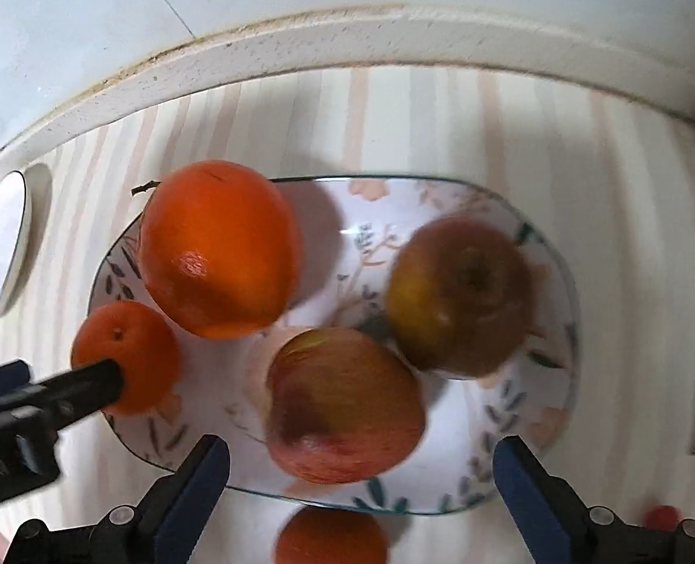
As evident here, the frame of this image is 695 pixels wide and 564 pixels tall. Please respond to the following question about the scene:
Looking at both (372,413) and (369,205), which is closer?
(372,413)

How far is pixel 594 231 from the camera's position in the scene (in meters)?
0.174

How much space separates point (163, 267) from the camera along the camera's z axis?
0.129 meters

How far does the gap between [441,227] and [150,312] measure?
0.148 meters

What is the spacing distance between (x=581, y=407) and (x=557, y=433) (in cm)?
4.1

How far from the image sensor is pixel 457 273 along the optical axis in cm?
11.9

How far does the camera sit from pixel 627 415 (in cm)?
14.8

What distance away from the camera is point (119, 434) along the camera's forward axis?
16.9 centimetres

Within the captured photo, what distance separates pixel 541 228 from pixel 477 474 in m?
0.132

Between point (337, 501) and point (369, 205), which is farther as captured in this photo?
point (369, 205)

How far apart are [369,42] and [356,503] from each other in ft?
0.872

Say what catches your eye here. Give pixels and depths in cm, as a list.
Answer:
- floral plate [540,270]: 15.2 cm

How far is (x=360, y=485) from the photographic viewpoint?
14.9 cm

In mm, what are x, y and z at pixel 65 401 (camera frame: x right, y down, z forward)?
(-94, 35, 90)

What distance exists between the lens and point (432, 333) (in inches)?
4.77

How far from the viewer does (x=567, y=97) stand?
0.194 meters

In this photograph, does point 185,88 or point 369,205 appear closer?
point 369,205

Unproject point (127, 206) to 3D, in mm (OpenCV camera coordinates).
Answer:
(-164, -62, 236)
